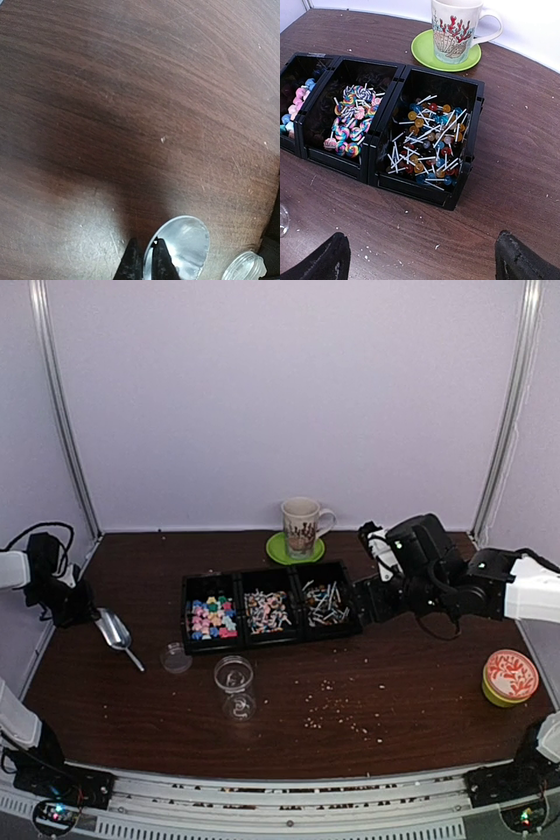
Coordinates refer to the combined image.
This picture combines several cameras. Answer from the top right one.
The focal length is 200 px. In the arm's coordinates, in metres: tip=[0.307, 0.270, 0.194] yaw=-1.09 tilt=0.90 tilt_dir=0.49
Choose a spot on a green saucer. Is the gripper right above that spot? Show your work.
Green saucer: at (427, 55)
Going straight down, the gripper lands at: (424, 238)
Gap right in the picture ≈ 0.017 m
Gap up in the picture ≈ 0.350 m
Picture right, in the arm's axes = (cos(yaw), sin(yaw)) = (cos(-1.09), sin(-1.09)) = (0.462, -0.887)
Picture up, in the arm's axes = (-sin(yaw), cos(yaw)) = (0.887, 0.462)
Move = gap right · picture right + gap up · picture up = 0.017 · (0.462, -0.887) + 0.350 · (0.887, 0.462) = (0.318, 0.147) m
Goal = tip + move = (0.307, 0.270) + (0.318, 0.147) = (0.625, 0.417) m
Distance to move = √(0.318² + 0.147²) = 0.350 m
Lined up (within 0.02 m)? 0.350 ≥ 0.02, so no
